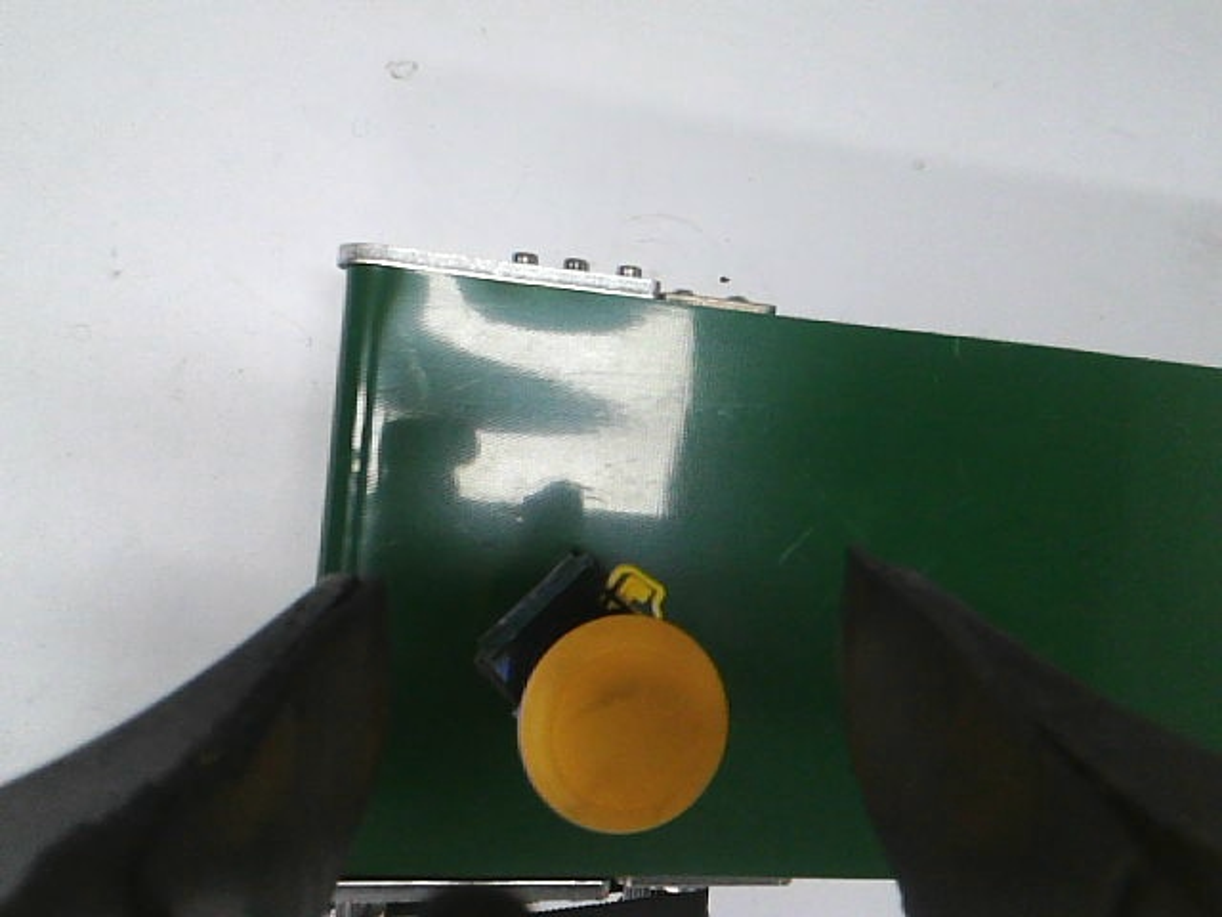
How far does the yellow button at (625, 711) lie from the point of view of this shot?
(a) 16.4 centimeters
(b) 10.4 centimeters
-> (a)
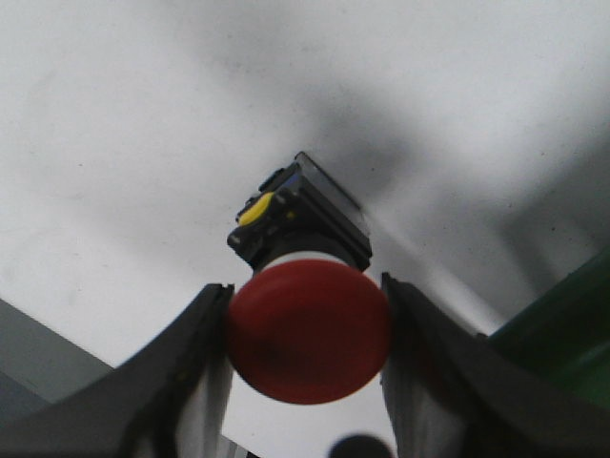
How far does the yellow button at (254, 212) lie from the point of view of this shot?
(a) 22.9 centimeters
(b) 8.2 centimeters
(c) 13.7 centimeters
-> (c)
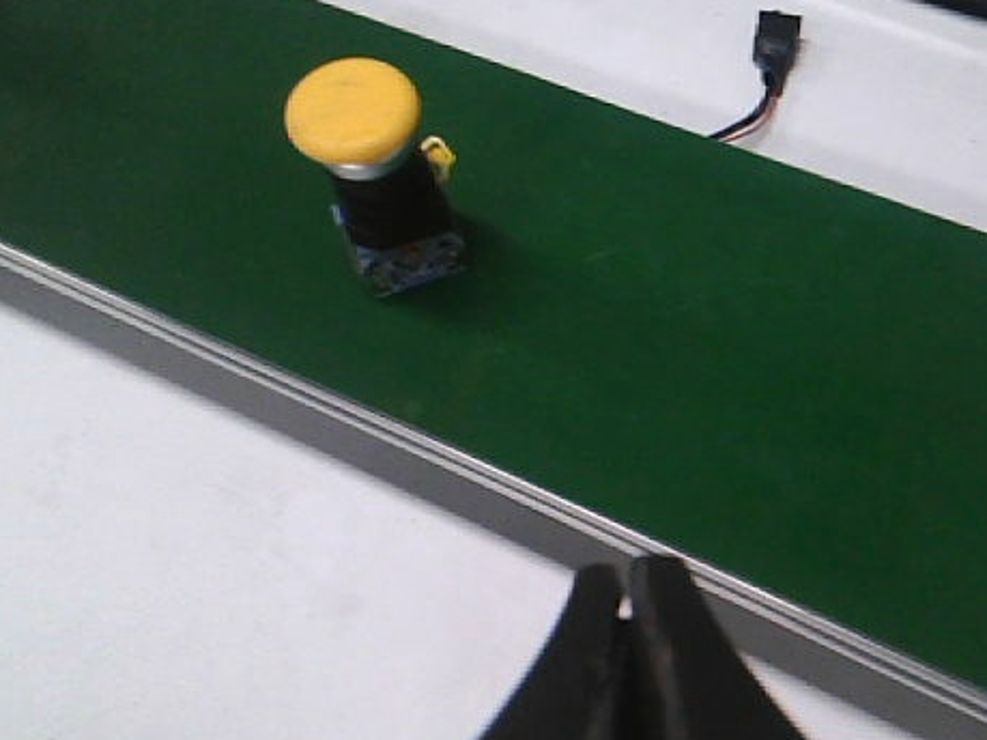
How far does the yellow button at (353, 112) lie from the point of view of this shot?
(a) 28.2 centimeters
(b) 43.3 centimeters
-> (a)
